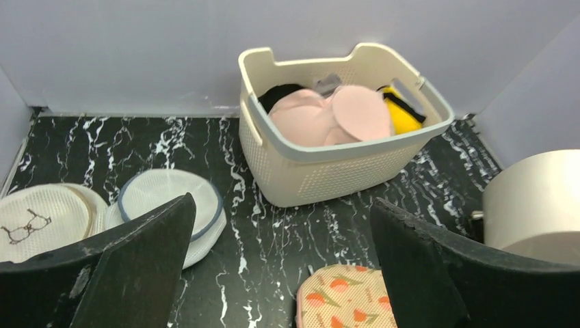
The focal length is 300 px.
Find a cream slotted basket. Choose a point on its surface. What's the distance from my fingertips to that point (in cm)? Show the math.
Where the fingertips would meet: pixel (280, 204), depth ≈ 14.9 cm
Cream slotted basket: pixel (303, 175), depth ≈ 48.7 cm
Ahead = object depth - fingertip depth = 48.7 - 14.9 = 33.8 cm
Right of the fingertips ≈ 3.2 cm
Down from the fingertips ≈ -0.4 cm
Distance = √(ahead² + right² + down²) = √(33.8² + 3.2² + (-0.4)²) = 34.0 cm
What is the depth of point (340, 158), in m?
0.453
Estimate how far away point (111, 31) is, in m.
0.531
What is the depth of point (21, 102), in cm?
59.6
